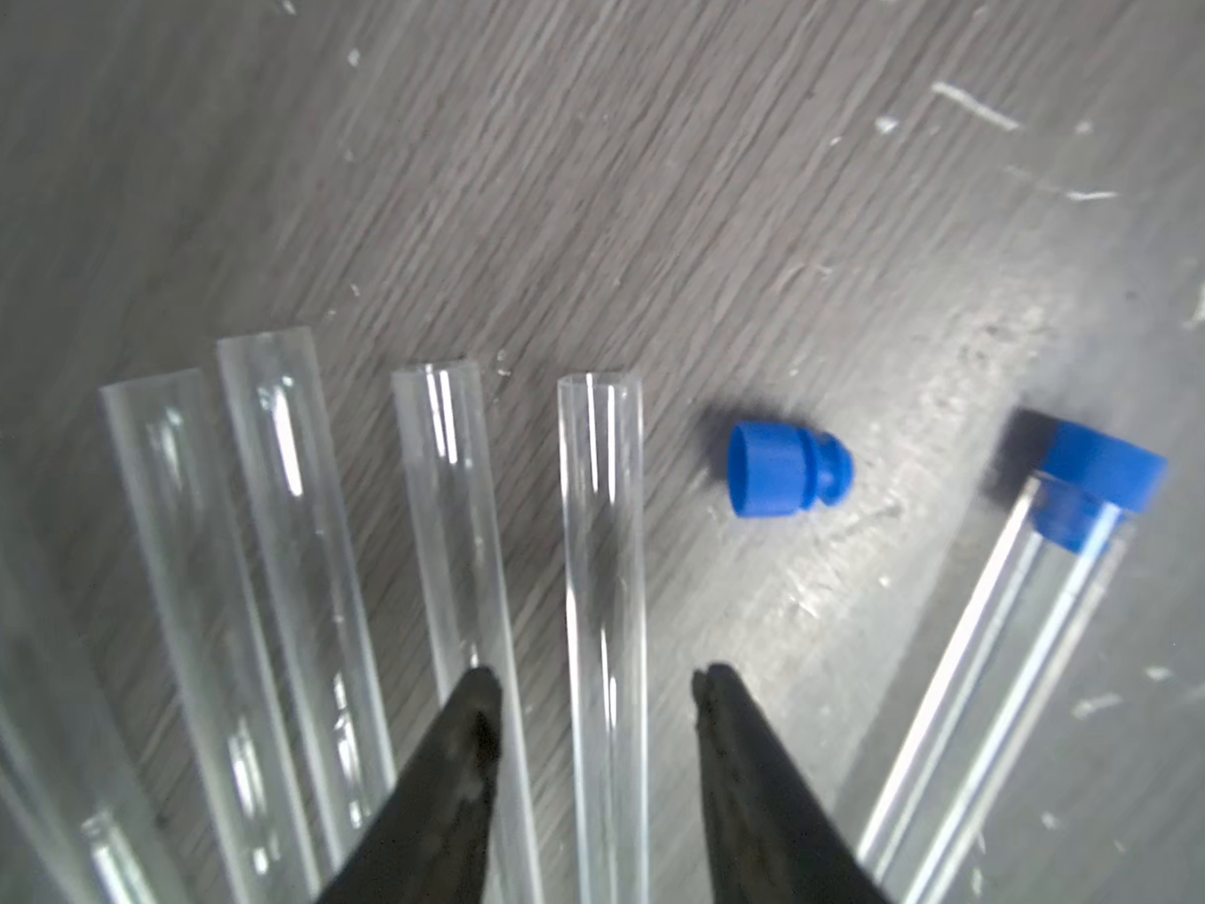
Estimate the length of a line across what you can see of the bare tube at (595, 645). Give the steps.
Actual size ≈ 1.6 cm
Opposite edges: (567, 646), (647, 644)
Size in the image = √((647 − 567)² + (646 − 644)²) = 80 px
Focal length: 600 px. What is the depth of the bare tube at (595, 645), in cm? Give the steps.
Distance = focal length × actual size ÷ size in the image = 600 × 1.6 ÷ 80 = 12.0 cm
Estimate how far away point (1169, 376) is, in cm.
11.2
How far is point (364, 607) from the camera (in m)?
0.122
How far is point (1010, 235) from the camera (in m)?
0.110
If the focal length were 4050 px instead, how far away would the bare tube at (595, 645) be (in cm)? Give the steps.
Distance = focal length × actual size ÷ size in the image = 4050 × 1.6 ÷ 80 = 81.0 cm
